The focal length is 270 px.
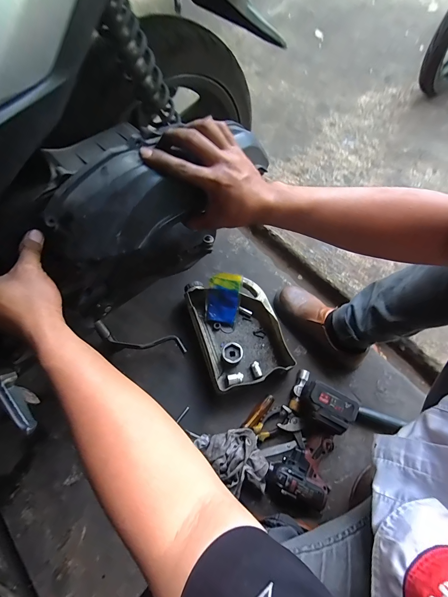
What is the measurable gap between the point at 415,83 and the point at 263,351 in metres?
1.663

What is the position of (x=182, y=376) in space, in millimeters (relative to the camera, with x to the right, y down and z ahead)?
(-110, 207, 729)

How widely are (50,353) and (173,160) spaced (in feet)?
0.803

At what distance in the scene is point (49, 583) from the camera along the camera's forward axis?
21.69 inches

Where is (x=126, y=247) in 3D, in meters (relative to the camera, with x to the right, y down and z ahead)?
(-0.117, -0.061, 0.329)

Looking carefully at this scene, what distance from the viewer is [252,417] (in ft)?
2.200

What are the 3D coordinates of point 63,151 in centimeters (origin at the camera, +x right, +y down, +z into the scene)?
(-21.0, -19.4, 35.9)

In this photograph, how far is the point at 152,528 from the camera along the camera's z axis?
8.09 inches

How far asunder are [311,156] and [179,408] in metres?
1.081

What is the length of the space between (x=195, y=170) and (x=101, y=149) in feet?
0.472

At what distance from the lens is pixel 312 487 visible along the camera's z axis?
57.5cm

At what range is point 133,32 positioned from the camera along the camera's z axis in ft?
1.049

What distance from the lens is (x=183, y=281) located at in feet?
2.799

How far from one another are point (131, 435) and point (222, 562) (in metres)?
0.117

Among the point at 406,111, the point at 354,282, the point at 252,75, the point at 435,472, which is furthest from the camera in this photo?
the point at 252,75

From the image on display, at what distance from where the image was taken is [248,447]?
1.906ft

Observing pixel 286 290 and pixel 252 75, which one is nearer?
pixel 286 290

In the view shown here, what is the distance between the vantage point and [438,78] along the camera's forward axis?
1.184 metres

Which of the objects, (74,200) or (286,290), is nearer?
(74,200)

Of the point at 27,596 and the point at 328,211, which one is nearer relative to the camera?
the point at 328,211

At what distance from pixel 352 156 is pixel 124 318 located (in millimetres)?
1091

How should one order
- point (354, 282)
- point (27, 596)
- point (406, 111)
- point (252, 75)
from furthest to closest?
1. point (252, 75)
2. point (406, 111)
3. point (354, 282)
4. point (27, 596)

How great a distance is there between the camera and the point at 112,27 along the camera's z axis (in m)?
0.305
